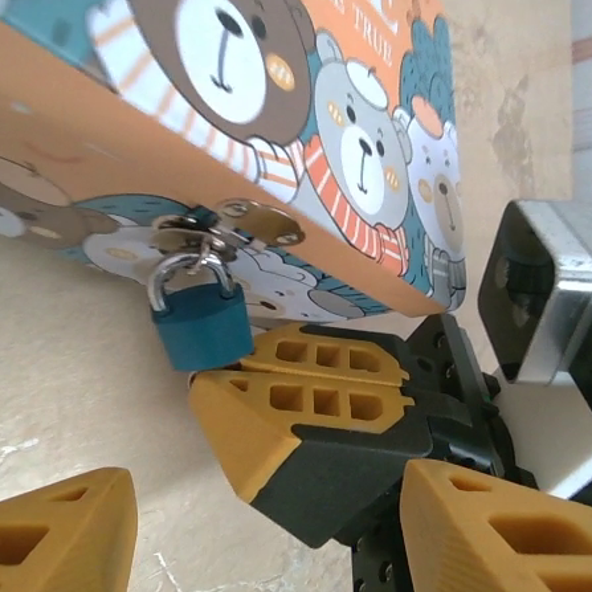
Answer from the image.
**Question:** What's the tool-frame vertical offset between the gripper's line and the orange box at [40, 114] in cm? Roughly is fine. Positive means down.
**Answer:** -6

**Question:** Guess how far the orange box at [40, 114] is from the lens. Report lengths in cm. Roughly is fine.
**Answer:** 9

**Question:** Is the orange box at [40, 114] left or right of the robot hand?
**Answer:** left

